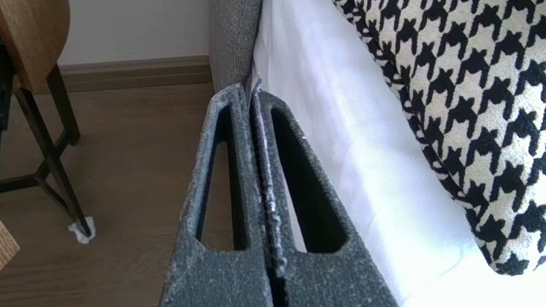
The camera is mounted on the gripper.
Verify: pixel (422, 206) has smaller depth from the camera than pixel (10, 281). -> Yes
Report the depth value at pixel (143, 254). -> Depth: 79.9 centimetres.
From the camera, how far is pixel (114, 273)? -> Close to 77.6 centimetres.
